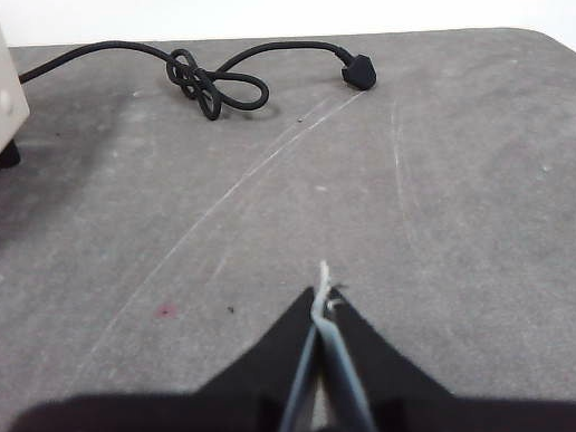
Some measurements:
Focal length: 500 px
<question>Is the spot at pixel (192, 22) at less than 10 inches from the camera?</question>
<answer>no</answer>
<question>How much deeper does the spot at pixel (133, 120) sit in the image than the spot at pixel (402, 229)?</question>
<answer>6.2 inches</answer>
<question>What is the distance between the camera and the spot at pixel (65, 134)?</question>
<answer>18.8 inches</answer>
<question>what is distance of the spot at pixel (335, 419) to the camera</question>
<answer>3.9 inches</answer>
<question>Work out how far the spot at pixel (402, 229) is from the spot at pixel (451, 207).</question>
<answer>1.8 inches</answer>
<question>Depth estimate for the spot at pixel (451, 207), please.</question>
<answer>14.1 inches</answer>
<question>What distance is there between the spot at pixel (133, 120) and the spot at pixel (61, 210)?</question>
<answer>6.0 inches</answer>
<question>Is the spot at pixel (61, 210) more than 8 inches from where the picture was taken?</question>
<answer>yes</answer>
